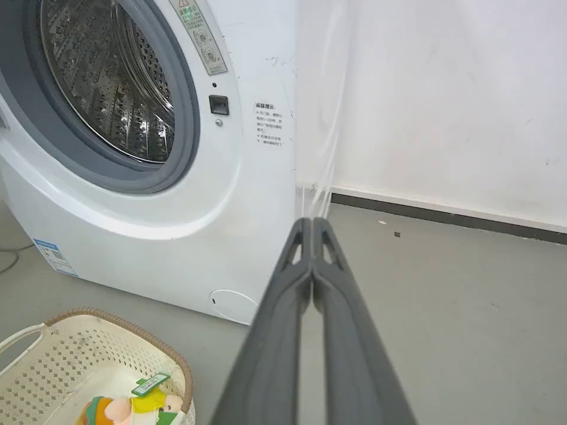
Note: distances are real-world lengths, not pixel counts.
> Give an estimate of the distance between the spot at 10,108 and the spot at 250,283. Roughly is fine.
About 19 inches.
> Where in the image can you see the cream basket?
48,366
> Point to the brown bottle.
I'd need a view that shows the brown bottle, and this one doesn't.
